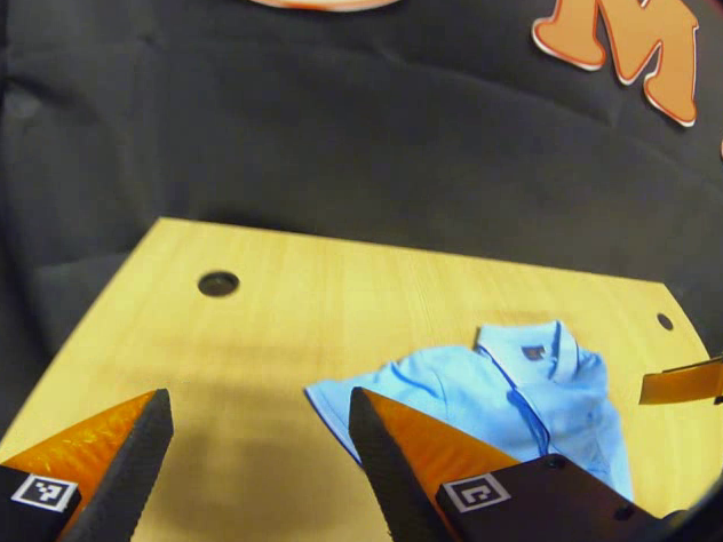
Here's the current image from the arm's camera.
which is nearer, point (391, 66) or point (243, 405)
point (243, 405)
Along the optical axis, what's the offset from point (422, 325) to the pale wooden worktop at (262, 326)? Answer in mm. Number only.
-63
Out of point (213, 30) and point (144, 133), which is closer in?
point (213, 30)
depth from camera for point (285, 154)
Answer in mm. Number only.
485
